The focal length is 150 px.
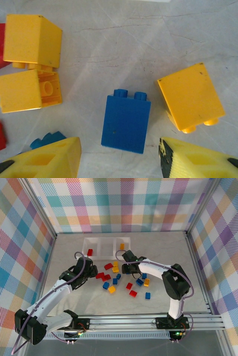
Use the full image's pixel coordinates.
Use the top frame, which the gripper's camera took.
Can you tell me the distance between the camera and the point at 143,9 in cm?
13.1

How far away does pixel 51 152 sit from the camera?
7.1 cm

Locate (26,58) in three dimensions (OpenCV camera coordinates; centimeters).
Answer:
(-7.3, -2.5, 11.6)

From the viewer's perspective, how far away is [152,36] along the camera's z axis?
5.15 inches

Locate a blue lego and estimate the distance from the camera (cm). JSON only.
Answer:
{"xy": [126, 123], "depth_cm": 10.4}

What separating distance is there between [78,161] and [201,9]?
0.152m

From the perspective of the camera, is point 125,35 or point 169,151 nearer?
point 169,151

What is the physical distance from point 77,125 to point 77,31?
3.64 inches

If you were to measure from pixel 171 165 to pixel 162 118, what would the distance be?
0.203 ft

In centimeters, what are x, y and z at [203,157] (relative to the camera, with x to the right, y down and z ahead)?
(4.1, 3.2, 6.9)

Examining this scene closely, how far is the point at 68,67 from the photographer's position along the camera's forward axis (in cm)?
14.4

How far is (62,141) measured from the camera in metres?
0.083

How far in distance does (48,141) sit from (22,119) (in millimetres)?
51

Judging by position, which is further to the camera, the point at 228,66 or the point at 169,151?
the point at 228,66

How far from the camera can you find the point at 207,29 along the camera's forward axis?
0.123 metres

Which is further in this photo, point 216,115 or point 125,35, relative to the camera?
point 125,35

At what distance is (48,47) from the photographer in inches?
4.96

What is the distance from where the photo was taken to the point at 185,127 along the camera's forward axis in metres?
0.099
